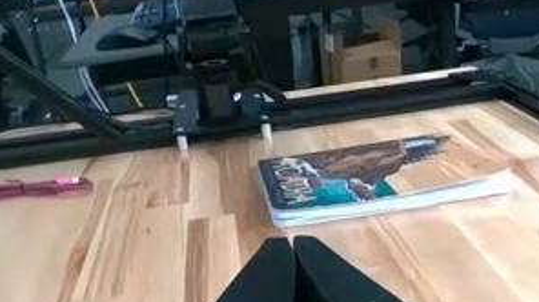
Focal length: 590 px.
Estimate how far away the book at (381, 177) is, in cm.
57.7
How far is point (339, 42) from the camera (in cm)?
318.6
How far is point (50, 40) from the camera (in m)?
3.33
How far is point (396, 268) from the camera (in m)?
0.43
